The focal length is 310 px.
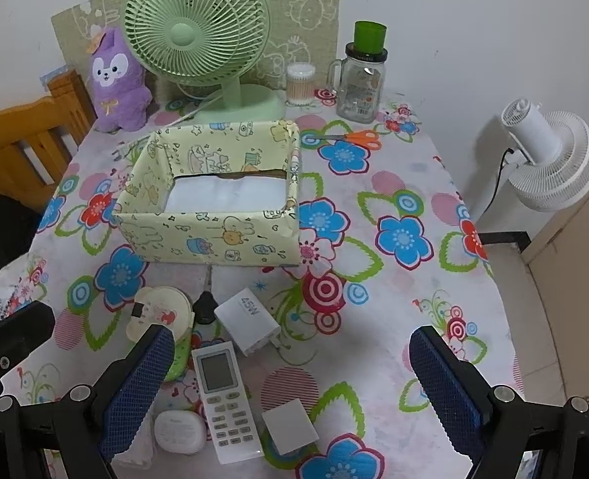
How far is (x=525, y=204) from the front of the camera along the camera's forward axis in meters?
0.617

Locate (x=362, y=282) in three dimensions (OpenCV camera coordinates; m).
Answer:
(0.080, 0.050, 0.350)

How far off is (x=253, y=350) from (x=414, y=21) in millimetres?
659

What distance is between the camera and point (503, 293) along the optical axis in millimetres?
1121

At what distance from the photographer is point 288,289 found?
34.7 centimetres

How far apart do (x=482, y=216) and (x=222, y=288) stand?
117.0 cm

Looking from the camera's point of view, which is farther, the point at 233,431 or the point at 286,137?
the point at 286,137

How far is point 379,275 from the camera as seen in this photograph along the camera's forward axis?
0.355 m

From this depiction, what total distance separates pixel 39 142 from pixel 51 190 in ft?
0.644

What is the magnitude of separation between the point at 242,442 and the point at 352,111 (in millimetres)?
524

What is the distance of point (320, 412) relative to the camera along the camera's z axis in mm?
268

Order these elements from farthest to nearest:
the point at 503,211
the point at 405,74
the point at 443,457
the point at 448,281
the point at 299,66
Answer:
the point at 503,211
the point at 405,74
the point at 299,66
the point at 448,281
the point at 443,457

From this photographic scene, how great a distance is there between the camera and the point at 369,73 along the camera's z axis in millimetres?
446

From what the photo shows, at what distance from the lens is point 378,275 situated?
355mm

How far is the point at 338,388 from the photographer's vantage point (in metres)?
0.282

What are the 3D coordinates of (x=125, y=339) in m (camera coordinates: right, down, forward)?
(-0.197, 0.116, 0.304)

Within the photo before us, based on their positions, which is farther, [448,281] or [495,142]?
[495,142]

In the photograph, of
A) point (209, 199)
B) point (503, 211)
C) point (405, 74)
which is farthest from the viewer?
point (503, 211)

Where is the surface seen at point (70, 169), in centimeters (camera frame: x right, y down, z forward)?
(-44.3, -14.0, 47.6)

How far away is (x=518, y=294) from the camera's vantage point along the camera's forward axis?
3.643ft

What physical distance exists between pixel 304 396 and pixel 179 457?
0.148 m

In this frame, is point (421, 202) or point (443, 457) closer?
point (443, 457)

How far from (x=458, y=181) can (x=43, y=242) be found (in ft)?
3.535
